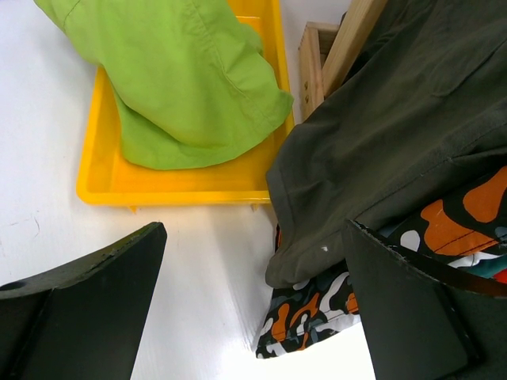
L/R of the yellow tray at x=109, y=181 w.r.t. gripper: Left
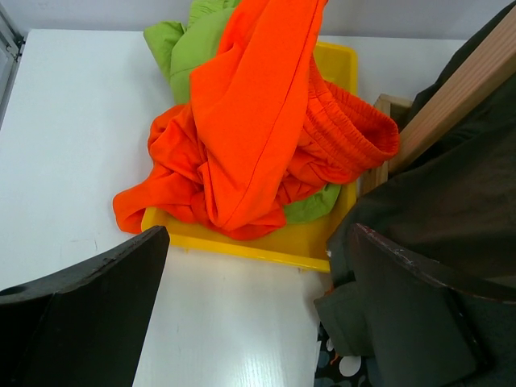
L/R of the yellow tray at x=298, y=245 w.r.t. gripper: Right
